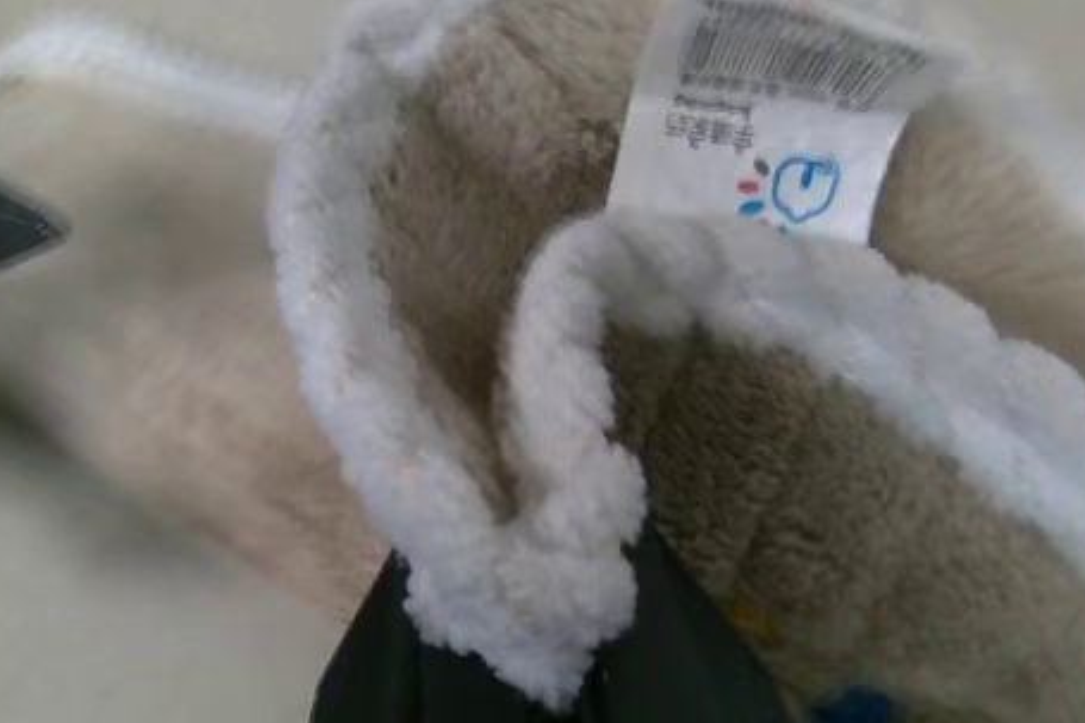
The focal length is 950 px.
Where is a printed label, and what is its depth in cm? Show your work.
Position in the image: (773, 108)
Endpoints: (634, 81), (890, 158)
Span in the image = sqrt((890 - 634)^2 + (158 - 81)^2) = 267 px
Actual span: about 2.8 cm
Depth = focal length * actual span / span in the image = 950 * 2.8 / 267 = 10.0 cm
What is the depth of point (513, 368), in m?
0.07
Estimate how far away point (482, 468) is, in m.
0.07
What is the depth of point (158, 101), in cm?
29.5
